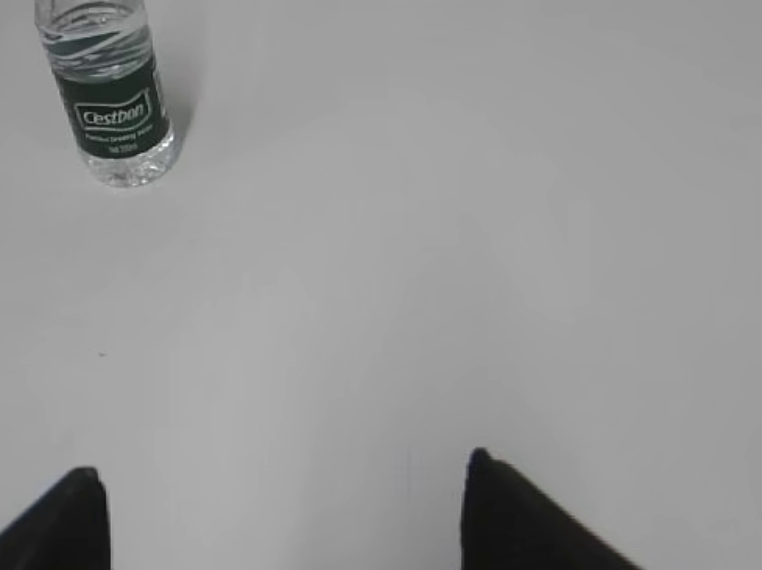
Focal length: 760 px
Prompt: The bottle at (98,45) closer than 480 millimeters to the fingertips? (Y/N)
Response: Y

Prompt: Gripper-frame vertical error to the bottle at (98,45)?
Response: 49 millimeters up

